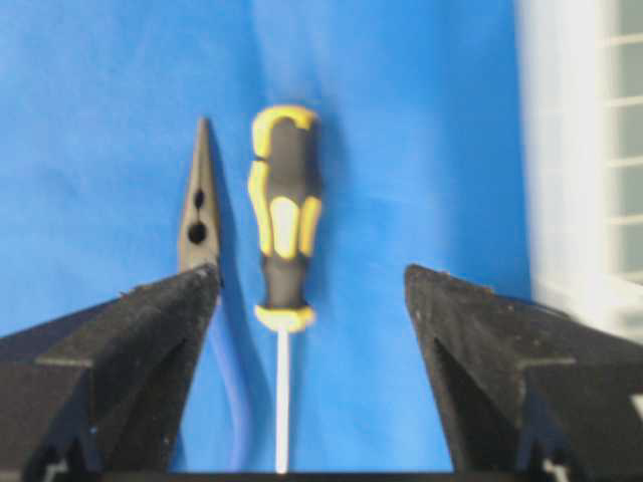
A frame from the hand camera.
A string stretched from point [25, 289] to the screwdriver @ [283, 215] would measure 4.9 inches.
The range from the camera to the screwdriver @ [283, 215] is 9.3 inches.
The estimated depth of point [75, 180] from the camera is 10.6 inches.
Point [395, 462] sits 10.6 inches from the camera.
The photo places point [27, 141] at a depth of 10.5 inches.
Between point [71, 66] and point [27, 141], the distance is 1.4 inches.
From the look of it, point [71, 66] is 10.2 inches from the camera.
